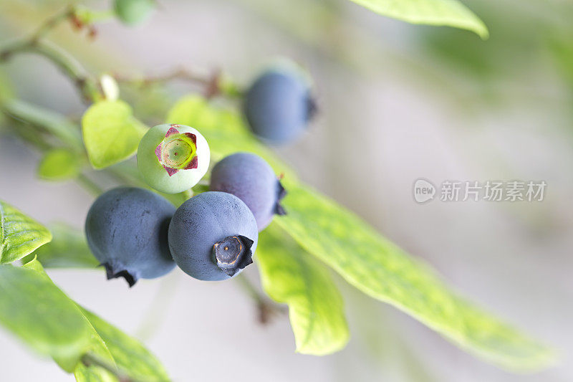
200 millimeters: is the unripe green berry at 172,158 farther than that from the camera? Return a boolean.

false

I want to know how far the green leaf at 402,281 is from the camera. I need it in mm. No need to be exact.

164 millimeters

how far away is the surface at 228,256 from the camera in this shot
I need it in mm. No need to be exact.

134 millimeters

